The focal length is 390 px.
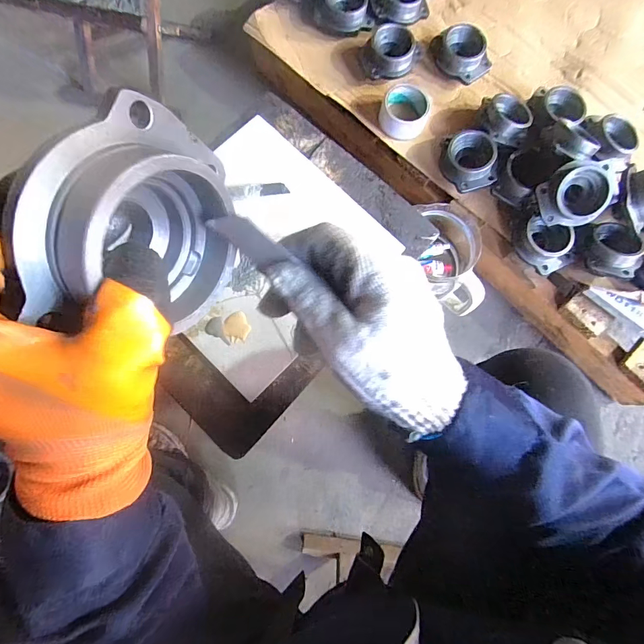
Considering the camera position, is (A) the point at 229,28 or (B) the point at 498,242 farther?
(A) the point at 229,28

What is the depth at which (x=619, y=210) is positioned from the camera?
0.715 meters

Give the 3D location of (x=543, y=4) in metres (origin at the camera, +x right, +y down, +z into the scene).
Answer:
(0.510, -0.730, 0.886)

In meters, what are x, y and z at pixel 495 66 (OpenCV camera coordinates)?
(0.386, -0.569, 0.858)

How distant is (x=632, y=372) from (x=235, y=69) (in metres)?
1.156

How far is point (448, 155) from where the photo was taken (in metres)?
0.762

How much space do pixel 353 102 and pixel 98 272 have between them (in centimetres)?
80.7

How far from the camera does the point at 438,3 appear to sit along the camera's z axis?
0.880 metres

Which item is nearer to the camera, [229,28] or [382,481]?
[382,481]

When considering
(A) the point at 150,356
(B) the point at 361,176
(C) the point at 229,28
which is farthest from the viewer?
(C) the point at 229,28

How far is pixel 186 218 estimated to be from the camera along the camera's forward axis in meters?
0.207

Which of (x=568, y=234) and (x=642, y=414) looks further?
(x=642, y=414)

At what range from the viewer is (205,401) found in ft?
1.697

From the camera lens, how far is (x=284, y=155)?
58.8 centimetres

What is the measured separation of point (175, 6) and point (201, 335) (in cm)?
94.9

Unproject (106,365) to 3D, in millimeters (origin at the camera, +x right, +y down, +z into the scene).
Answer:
(-82, 17, 147)

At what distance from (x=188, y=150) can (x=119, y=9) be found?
72.4cm

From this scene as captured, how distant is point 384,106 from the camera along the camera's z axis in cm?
78.2

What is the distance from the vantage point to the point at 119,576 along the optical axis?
7.89 inches

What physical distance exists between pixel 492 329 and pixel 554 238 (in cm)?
22.9

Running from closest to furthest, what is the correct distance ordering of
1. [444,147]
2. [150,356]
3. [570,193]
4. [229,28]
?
[150,356] < [570,193] < [444,147] < [229,28]

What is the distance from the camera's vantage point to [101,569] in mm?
194

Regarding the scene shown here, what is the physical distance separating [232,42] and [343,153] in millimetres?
648
